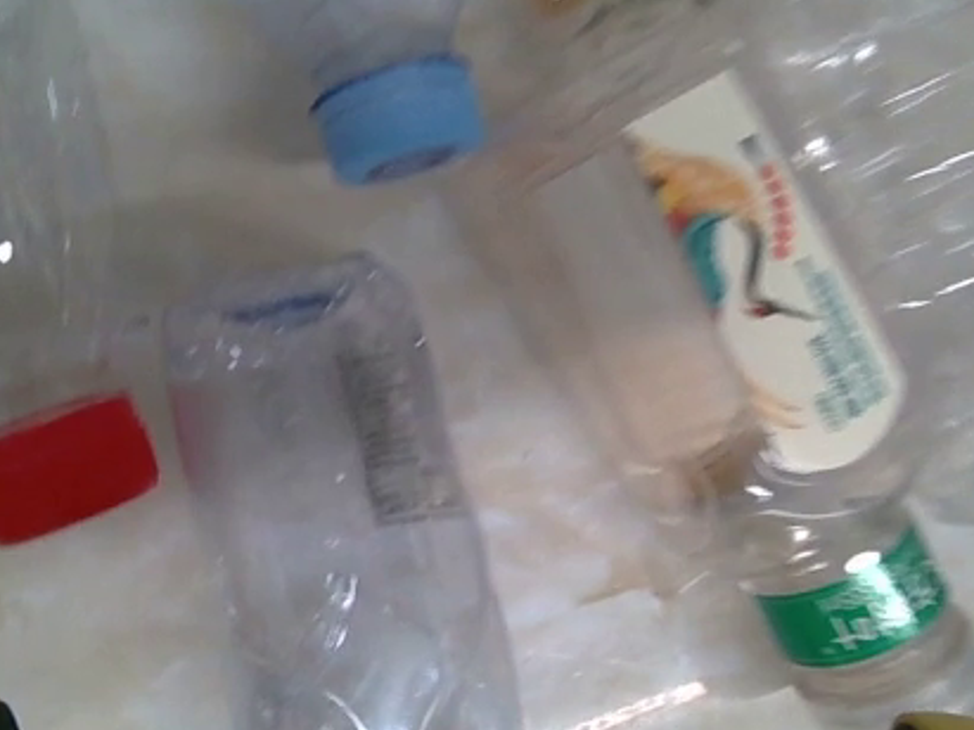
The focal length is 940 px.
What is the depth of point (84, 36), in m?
0.20
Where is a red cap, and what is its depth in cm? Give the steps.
Location: (41, 475)
Endpoints: (37, 417), (78, 520)
Apparent size = √((78 − 37)² + (520 − 417)²) = 111 px
Actual size ≈ 1.8 cm
Distance from the camera = focal length × actual size ÷ apparent size = 940 × 1.8 ÷ 111 = 15.2 cm
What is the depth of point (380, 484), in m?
0.20
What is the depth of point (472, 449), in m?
0.22
